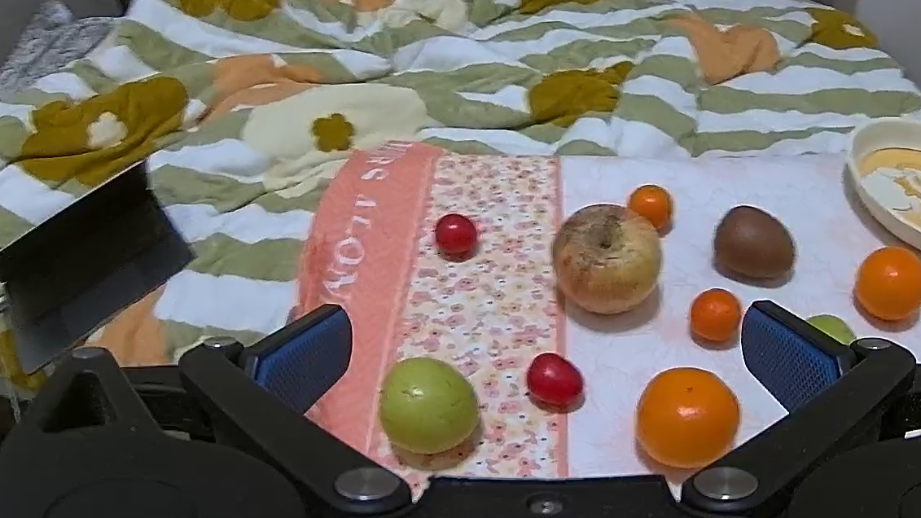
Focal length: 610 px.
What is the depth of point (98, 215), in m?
0.639
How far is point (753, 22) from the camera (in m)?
1.196
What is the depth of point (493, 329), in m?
0.392
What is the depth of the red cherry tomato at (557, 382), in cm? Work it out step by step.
Actual span ≈ 3.4 cm
Opposite edges: (528, 368), (581, 394)
Apparent span = √((581 - 528)² + (394 - 368)²) = 59 px
Distance = focal length · actual span / apparent span = 610 · 3.4 / 59 = 35.2 cm
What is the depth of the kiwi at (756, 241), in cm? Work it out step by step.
Actual span ≈ 5.4 cm
Opposite edges: (743, 283), (766, 212)
Apparent span = √((766 - 743)² + (283 - 212)²) = 75 px
Distance = focal length · actual span / apparent span = 610 · 5.4 / 75 = 43.9 cm
